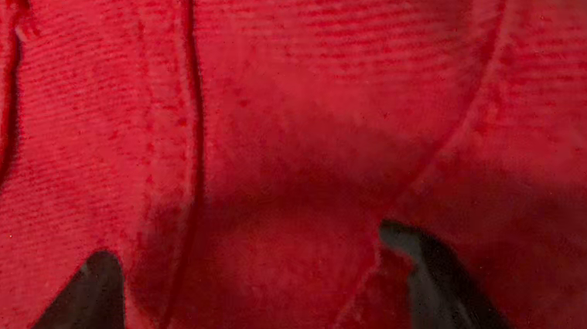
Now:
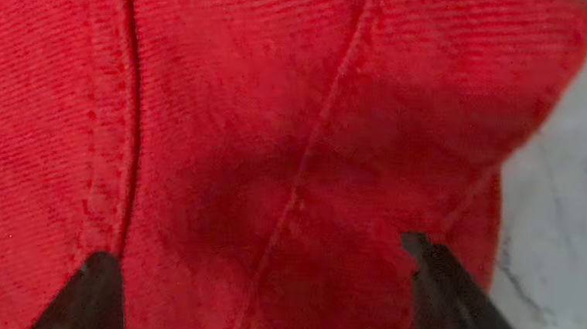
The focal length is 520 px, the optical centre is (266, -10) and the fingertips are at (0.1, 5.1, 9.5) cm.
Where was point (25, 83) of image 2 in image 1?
[73, 106]
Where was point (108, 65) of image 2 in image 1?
[167, 99]
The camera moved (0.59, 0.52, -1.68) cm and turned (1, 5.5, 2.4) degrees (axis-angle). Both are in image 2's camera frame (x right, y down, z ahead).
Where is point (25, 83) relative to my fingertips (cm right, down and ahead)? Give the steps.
In image 1: (73, 106)
Lens distortion: small
Without the rotation = (73, 106) rotated by (-1, -5.5, -2.4) degrees = (19, 130)
Shift in y = 130 - 83 = 47 px
Pixels from centre = 130 - (-10) = 140 px
Depth = (focal length × move down - pixels from centre × move ahead) / shift = (520 × 0.52 - 140 × (-1.68)) / 47 = (270.4 - (-235.2)) / 47 = 505.6 / 47 = 10.8 cm
Right of the camera = (x - centre x) × depth / focal length = (25 - 266) × 10.8 / 520 = -5.0 cm
Down from the camera = (y - centre y) × depth / focal length = (83 - (-10)) × 10.8 / 520 = 1.9 cm
Offset = (right, down, depth) - fingertips = (-5.0, 1.9, 10.8) - (0.1, 5.1, 9.5) = (-5.1, -3.2, 1.3) cm
If I closed now, would that point be between the fingertips? no
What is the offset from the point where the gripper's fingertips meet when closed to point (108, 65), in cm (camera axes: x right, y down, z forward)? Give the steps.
In image 1: (167, 99)
Lens distortion: small
Without the rotation = (167, 99) rotated by (-1, -5.5, -2.4) degrees = (119, 116)
Shift in y = 116 - 65 = 51 px
Pixels from centre = 116 - (-10) = 126 px
Depth = (focal length × move down - pixels from centre × move ahead) / shift = (520 × 0.52 - 126 × (-1.68)) / 51 = (270.4 - (-211.68)) / 51 = 482.08 / 51 = 9.5 cm
Right of the camera = (x - centre x) × depth / focal length = (108 - 266) × 9.5 / 520 = -2.9 cm
Down from the camera = (y - centre y) × depth / focal length = (65 - (-10)) × 9.5 / 520 = 1.4 cm
Offset = (right, down, depth) - fingertips = (-2.9, 1.4, 9.5) - (0.1, 5.1, 9.5) = (-3.0, -3.7, 0.0) cm
If I closed now, would that point be between the fingertips? no
